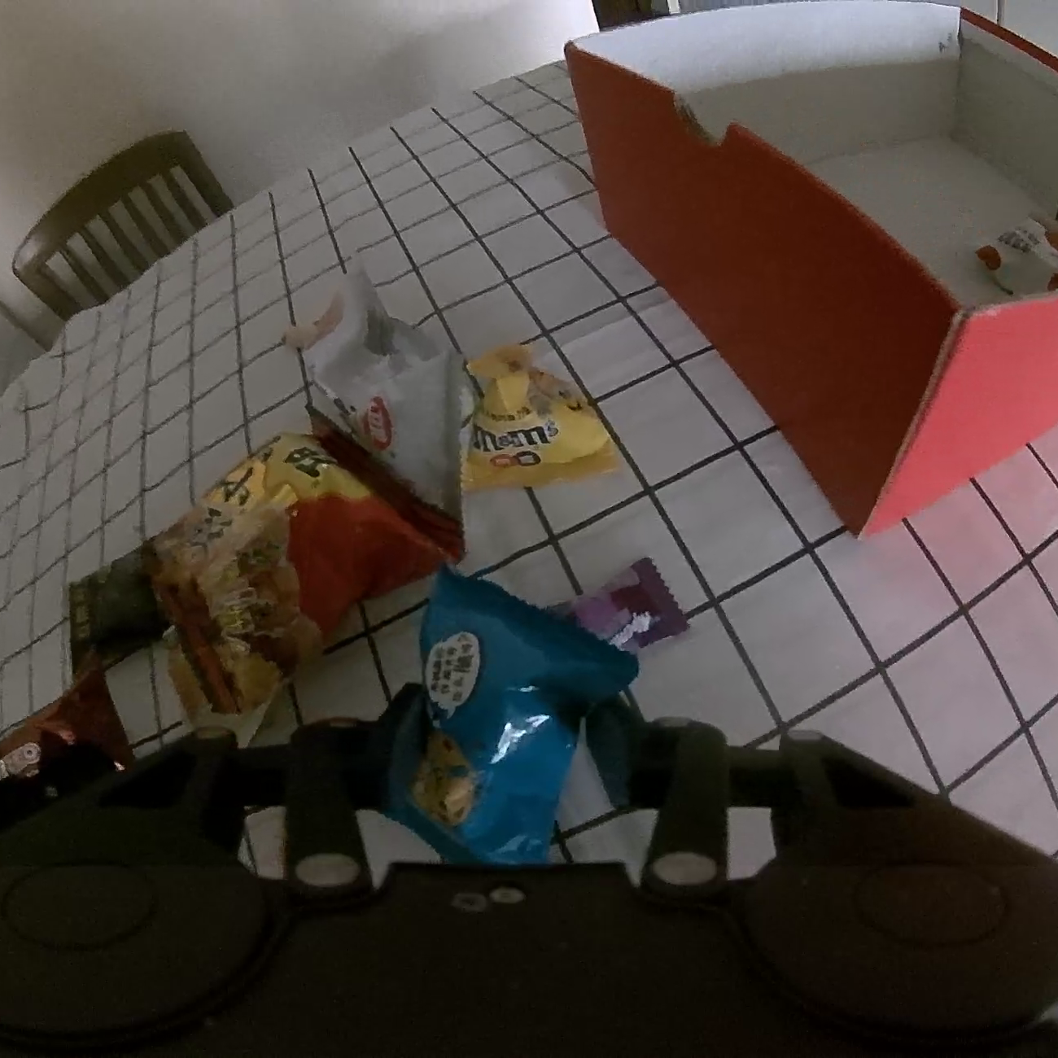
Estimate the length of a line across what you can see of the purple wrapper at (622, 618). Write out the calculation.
Actual size ≈ 2.4 cm
Endpoints: (603, 584), (640, 650)
Apparent size = √((640 - 603)² + (650 - 584)²) = 76 px
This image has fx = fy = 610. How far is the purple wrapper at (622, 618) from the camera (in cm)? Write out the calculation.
Depth = focal length · actual size / apparent size = 610 · 2.4 / 76 = 19.3 cm
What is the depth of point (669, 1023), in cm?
3.6
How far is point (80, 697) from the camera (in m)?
0.192
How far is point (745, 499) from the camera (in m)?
0.199
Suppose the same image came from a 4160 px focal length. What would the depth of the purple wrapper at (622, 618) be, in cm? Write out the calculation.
Depth = focal length · actual size / apparent size = 4160 · 2.4 / 76 = 131.4 cm
